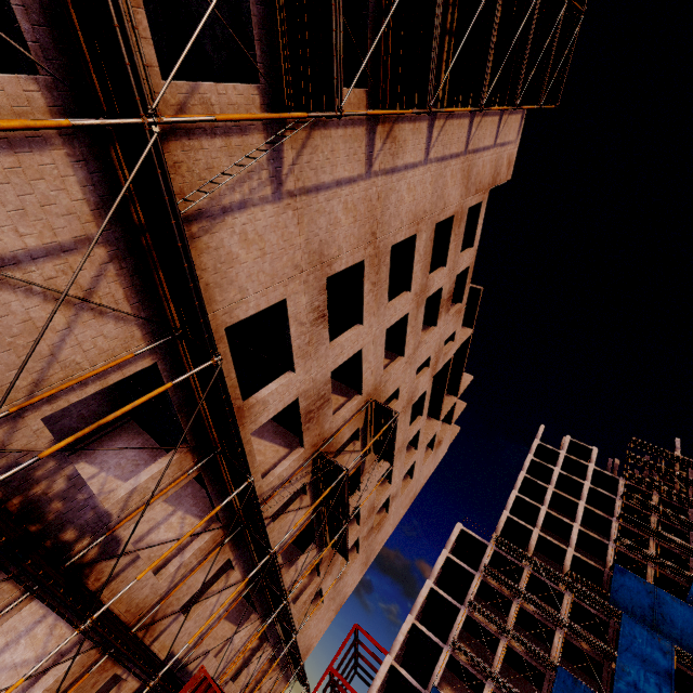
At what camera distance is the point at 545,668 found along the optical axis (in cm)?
3469

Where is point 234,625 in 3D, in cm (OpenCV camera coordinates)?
(-633, 1574, 1956)

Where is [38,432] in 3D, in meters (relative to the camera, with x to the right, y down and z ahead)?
(-5.73, 1.60, 6.45)

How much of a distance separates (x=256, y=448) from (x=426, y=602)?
123 feet

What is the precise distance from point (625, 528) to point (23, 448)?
63.3 m

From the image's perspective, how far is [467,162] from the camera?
56.2 ft

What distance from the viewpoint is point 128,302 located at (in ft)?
22.6

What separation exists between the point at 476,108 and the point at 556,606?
49.2 metres

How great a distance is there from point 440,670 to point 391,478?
64.8 ft

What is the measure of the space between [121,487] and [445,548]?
135ft

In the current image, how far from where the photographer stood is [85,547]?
8000 mm

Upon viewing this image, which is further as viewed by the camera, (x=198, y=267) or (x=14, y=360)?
(x=198, y=267)

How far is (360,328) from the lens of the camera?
47.4ft

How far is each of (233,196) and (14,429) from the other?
20.2ft

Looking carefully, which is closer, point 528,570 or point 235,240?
point 235,240

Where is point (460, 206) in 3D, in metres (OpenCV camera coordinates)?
(6.05, -7.42, 18.34)

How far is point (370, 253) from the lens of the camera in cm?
1316

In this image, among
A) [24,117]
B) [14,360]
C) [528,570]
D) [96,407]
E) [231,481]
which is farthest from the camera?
[528,570]

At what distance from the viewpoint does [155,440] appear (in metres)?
15.0

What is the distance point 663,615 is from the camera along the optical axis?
120ft

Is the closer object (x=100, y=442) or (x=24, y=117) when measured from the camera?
(x=24, y=117)

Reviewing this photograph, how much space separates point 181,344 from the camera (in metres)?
7.88

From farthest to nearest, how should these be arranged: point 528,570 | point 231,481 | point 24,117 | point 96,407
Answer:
point 528,570 > point 96,407 > point 231,481 > point 24,117
